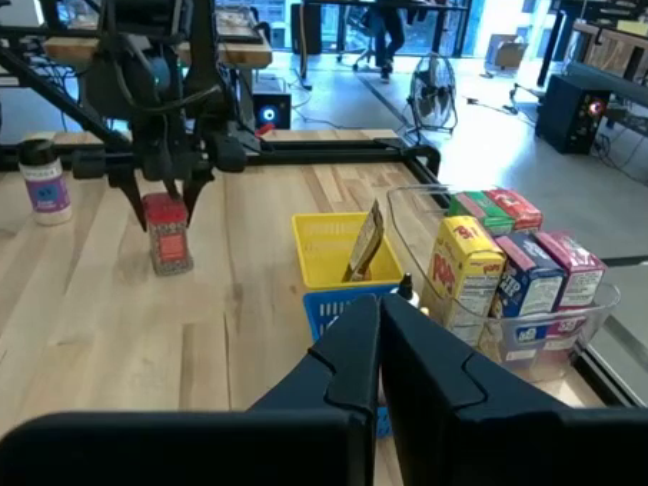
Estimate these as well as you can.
depth of the surface at (385, 135): 39.3 inches
the surface at (25, 67) vs the surface at (96, 103) nearer: the surface at (96, 103)
lens-to-surface at (524, 45) distance: 186.7 inches
viewer distance to the surface at (584, 160): 126.2 inches
camera-nearest of the surface at (39, 243) and the surface at (604, 399): the surface at (604, 399)
